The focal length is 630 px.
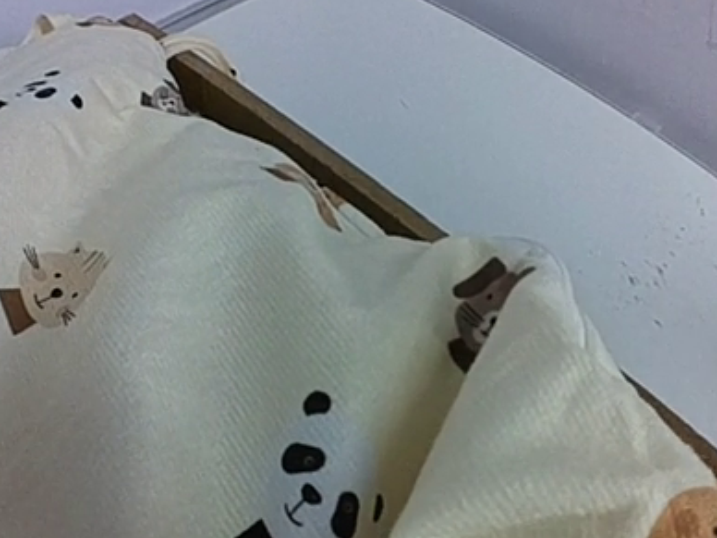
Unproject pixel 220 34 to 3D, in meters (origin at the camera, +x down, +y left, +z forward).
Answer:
(-0.199, 0.117, 0.502)

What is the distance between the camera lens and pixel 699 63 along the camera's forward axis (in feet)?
1.418

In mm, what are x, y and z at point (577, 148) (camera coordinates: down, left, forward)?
(-92, -163, 449)

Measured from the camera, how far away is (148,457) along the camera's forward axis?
0.410 feet

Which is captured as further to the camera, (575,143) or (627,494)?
(575,143)

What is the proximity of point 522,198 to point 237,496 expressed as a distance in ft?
1.105

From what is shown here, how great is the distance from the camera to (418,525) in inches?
3.16

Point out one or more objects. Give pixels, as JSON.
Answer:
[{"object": "cover", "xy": [104, 381]}]

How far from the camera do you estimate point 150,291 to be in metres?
0.152

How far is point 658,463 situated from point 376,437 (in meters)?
0.058

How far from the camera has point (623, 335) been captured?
353 millimetres

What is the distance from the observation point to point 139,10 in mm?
512

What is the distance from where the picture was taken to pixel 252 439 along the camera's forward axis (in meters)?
0.124

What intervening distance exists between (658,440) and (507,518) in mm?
24

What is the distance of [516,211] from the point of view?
0.404 meters

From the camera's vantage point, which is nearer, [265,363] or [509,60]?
[265,363]

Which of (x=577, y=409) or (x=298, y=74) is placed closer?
(x=577, y=409)

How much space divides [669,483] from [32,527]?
0.136 meters
